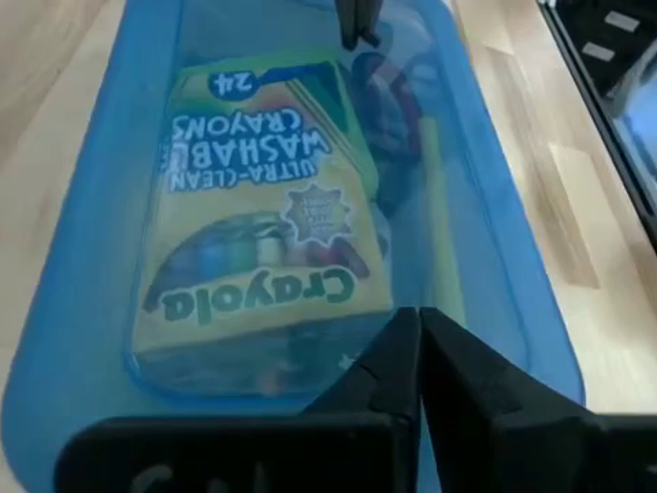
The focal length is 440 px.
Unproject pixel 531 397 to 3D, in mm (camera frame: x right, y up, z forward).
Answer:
(29, -22, 60)

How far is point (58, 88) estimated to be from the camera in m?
0.197

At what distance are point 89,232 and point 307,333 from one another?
0.087 meters

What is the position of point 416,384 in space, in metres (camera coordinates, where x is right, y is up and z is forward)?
(0.014, -0.022, 0.071)

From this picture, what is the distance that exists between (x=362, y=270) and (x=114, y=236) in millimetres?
87

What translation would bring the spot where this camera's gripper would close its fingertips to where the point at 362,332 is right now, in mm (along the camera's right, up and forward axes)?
(-12, -3, 14)

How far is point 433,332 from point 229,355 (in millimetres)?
61

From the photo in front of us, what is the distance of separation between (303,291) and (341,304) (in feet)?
0.037

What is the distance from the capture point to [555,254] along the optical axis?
0.224 m

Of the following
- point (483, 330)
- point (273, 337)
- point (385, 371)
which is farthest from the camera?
point (483, 330)

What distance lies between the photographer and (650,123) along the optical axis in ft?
7.117

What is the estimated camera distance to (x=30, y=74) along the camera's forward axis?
0.197 metres

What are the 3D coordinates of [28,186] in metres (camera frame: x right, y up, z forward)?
(-0.107, 0.021, 0.171)

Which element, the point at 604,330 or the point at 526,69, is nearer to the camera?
the point at 604,330

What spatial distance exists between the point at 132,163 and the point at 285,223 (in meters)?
0.077

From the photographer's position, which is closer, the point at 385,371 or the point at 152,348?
the point at 385,371

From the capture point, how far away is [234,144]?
145 mm

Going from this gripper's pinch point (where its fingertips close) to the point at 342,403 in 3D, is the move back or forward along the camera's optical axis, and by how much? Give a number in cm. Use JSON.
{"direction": "back", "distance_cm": 4.6}

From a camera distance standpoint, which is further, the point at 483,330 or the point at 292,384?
the point at 483,330

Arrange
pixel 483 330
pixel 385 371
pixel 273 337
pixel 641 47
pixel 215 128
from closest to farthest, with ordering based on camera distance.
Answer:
pixel 385 371 → pixel 273 337 → pixel 215 128 → pixel 483 330 → pixel 641 47

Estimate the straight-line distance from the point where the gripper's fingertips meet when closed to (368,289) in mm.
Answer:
21

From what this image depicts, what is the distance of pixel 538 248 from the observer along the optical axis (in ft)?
0.717

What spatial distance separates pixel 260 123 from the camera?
147 millimetres

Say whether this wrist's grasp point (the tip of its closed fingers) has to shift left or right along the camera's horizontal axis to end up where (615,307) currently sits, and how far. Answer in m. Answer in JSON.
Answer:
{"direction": "right", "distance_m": 0.127}

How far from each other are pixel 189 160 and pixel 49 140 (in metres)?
0.075

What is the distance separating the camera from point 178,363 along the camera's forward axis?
0.407 feet

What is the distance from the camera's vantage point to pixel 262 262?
0.415 ft
